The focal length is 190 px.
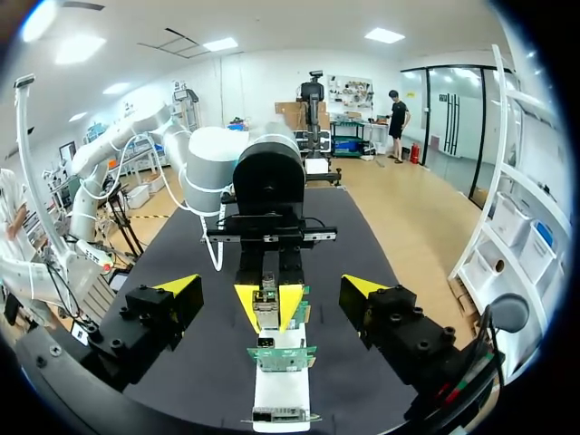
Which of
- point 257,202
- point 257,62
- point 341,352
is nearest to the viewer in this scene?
point 257,202

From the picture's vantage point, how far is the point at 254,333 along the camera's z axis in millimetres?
284

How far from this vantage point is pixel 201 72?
2951 millimetres

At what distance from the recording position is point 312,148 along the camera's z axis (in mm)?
2293

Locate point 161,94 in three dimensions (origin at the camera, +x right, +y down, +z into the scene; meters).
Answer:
(-2.661, -2.674, 3.158)

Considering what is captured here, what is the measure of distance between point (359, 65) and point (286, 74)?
1.597 meters

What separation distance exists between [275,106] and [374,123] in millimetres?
2144

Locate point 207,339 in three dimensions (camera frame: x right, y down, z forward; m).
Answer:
(-0.127, 0.228, 0.269)

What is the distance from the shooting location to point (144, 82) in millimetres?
2899

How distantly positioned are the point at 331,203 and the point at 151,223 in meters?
2.206

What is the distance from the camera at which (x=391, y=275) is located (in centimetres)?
35.5

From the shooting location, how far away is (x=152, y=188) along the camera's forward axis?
2.753 metres

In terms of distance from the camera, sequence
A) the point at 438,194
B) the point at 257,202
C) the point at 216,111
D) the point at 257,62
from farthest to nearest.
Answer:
the point at 216,111
the point at 257,62
the point at 438,194
the point at 257,202

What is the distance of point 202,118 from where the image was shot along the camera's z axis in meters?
3.467

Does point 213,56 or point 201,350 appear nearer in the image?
point 201,350

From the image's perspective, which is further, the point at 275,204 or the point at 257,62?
the point at 257,62

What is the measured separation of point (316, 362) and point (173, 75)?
4.814 m

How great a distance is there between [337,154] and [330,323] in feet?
12.022

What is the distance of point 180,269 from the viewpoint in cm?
42.1

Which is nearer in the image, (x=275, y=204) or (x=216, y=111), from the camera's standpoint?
(x=275, y=204)

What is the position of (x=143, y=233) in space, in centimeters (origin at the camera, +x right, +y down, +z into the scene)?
(-156.8, 25.3, 182.1)

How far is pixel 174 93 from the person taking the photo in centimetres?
301.5

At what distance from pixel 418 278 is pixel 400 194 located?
4.648 feet
